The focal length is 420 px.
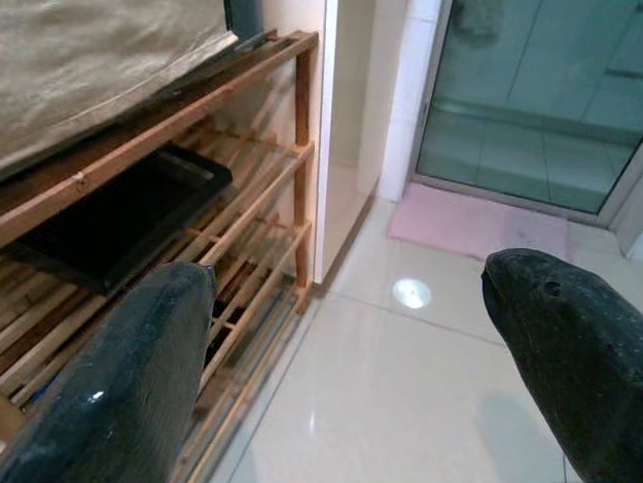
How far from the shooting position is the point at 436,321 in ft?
3.160

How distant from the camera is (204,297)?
0.091 m

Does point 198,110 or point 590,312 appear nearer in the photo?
point 590,312

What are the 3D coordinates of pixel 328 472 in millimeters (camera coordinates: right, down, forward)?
(12, 408, 740)

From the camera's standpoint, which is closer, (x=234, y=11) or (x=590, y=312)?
(x=590, y=312)

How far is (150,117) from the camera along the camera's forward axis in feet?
1.236

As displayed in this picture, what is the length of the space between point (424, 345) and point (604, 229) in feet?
2.416

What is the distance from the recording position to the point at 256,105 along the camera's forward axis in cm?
72.8

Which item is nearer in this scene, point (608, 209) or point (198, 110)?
point (198, 110)

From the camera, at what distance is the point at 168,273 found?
0.082m

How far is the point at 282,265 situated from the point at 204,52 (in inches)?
17.33

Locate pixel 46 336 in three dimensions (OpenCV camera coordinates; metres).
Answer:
(-0.278, 0.096, 0.421)

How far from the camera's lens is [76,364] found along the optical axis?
0.060m

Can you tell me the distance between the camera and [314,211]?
83.8 cm

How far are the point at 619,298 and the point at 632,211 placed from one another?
133.1 centimetres

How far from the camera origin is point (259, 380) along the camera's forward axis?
0.852 meters

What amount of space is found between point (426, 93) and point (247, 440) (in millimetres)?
966
